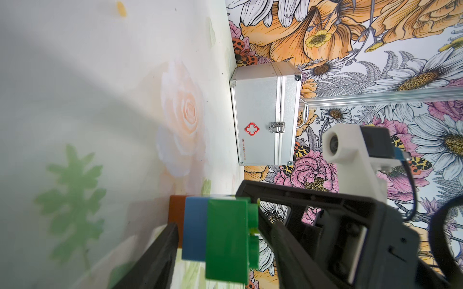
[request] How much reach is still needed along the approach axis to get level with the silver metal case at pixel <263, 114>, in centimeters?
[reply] The silver metal case at pixel <263, 114> is 33.7 cm ahead.
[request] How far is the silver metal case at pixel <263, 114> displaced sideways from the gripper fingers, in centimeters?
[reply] Something like 9.5 cm right.
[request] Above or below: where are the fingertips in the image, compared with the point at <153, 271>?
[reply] The fingertips appear above the point at <153, 271> in the image.
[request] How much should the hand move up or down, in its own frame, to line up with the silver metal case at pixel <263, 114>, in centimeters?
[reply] For the arm to point straight at the silver metal case at pixel <263, 114>, its up/down shift in the tool frame is 4.6 cm down.
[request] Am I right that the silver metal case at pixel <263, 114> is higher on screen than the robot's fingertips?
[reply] Yes.
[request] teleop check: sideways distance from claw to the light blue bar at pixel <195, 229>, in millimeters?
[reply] It's 16 mm left.
